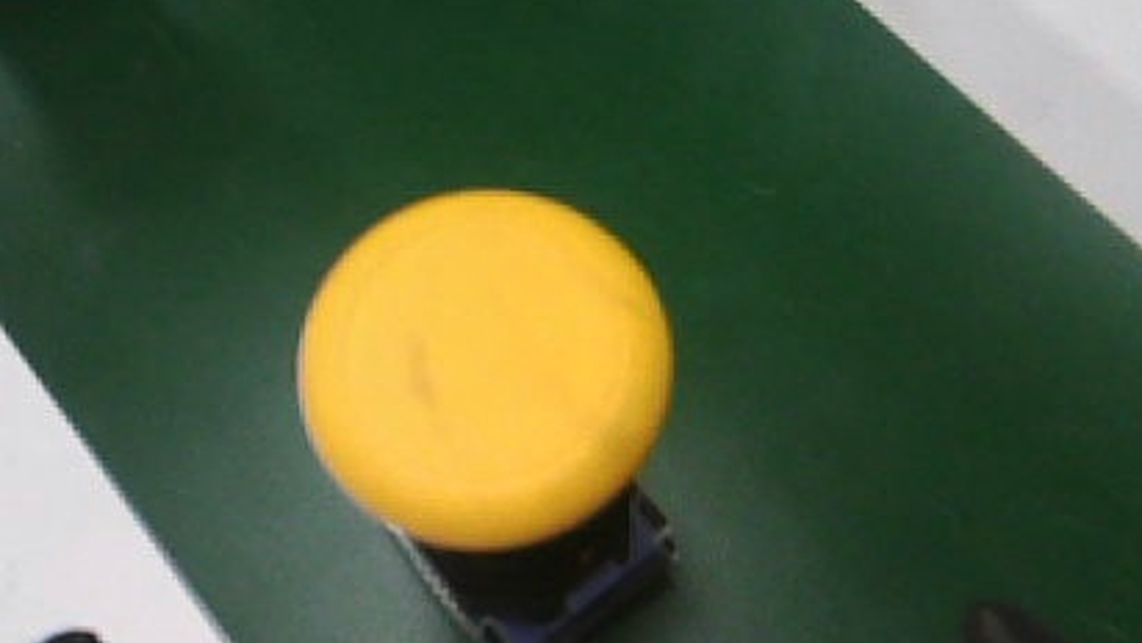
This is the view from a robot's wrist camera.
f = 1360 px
Question: Check whether the width of the round yellow button @ [486, 353] is under 8 cm. Write 1 for yes and 0 for no.
Answer: 1

Question: Give me the depth of the round yellow button @ [486, 353]. No need to be exact.
Answer: approx. 14 cm

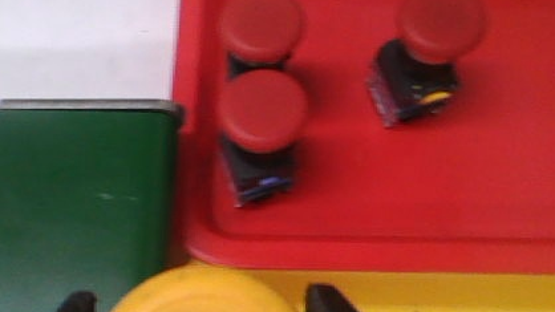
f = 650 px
Question: Check whether the width of the red cap @ [262, 102] is under 2 cm. Write 1 for yes and 0 for no.
Answer: 0

Question: Give me the depth of the red cap @ [262, 102]. No need to be exact.
Answer: approx. 27 cm

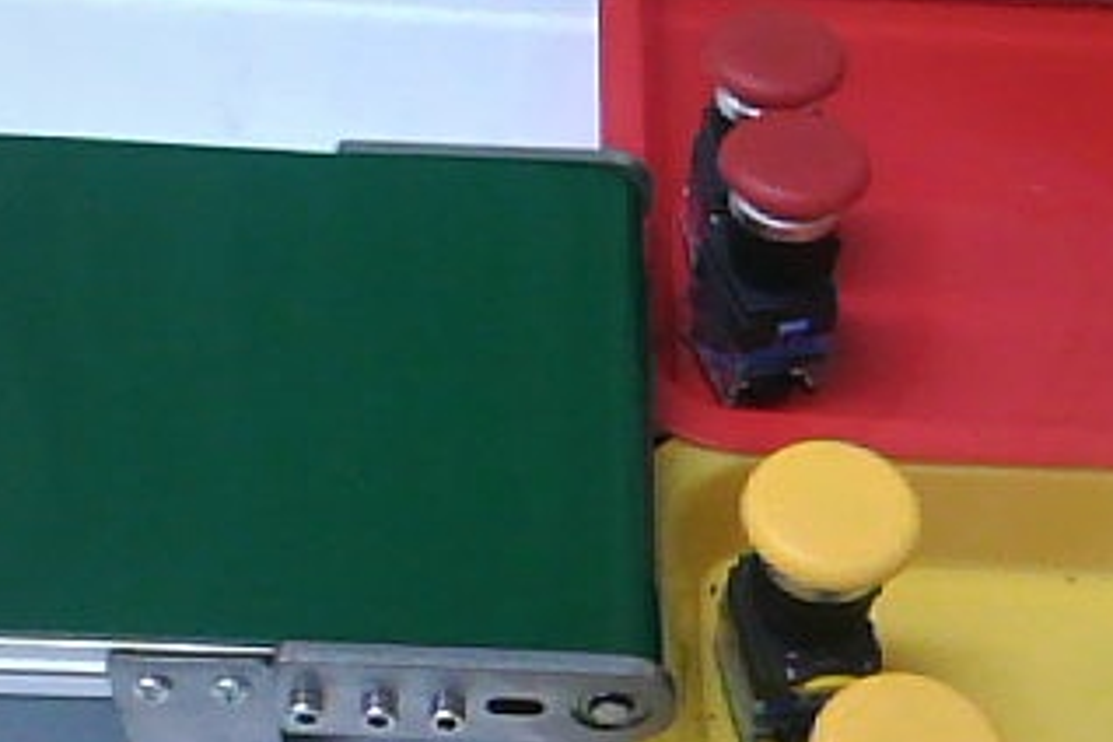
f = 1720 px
Question: Give me the depth of the red cap @ [778, 57]. No need to be exact.
Answer: approx. 45 cm

